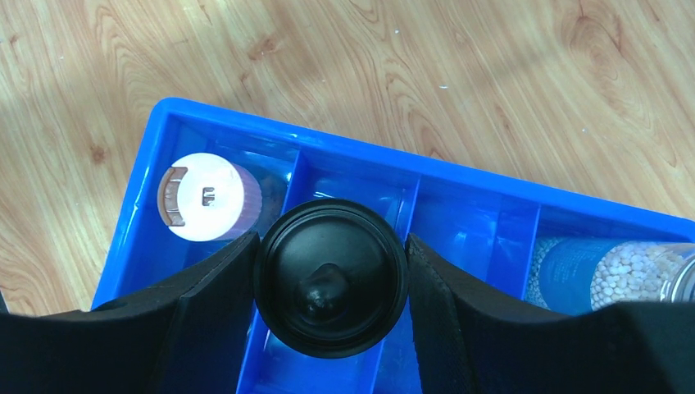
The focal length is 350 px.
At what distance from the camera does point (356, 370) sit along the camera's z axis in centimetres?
27.9

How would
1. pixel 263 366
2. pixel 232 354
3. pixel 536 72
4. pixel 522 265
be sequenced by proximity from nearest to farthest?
pixel 232 354 → pixel 522 265 → pixel 263 366 → pixel 536 72

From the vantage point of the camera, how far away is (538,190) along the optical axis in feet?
0.69

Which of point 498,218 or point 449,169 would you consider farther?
point 498,218

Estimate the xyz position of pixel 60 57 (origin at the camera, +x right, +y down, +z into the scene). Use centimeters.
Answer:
(-25.1, -12.1, 30.9)

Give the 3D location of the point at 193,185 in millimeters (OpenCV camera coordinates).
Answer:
(-79, -5, 184)

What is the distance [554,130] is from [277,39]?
253 millimetres

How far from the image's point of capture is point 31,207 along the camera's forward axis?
29.6 centimetres

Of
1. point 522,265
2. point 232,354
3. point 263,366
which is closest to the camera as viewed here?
point 232,354

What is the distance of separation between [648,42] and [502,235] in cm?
22.3

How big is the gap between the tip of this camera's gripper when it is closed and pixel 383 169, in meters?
0.10

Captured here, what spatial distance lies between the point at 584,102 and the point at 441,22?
5.61 inches

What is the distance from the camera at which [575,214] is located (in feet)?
0.70

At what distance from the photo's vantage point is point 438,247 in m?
0.29

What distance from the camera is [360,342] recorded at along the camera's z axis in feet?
0.42

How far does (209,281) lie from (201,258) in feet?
0.65

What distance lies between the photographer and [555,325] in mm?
42

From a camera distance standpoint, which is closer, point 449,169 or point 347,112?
point 449,169

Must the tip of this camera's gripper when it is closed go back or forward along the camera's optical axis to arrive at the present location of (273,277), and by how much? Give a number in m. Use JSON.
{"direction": "back", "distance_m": 0.020}

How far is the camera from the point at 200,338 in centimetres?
8.9

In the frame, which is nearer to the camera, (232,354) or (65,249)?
(232,354)

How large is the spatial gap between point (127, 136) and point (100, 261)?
10.7 cm

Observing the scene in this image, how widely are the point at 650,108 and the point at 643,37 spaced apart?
6.4cm

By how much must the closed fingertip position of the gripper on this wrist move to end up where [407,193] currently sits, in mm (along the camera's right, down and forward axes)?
(54, -20, 120)

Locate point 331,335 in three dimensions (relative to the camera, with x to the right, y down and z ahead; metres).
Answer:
(-0.005, 0.051, 0.128)

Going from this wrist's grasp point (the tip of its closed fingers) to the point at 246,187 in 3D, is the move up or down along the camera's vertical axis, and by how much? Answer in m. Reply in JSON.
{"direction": "up", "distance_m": 0.023}

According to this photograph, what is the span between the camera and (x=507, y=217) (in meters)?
0.27
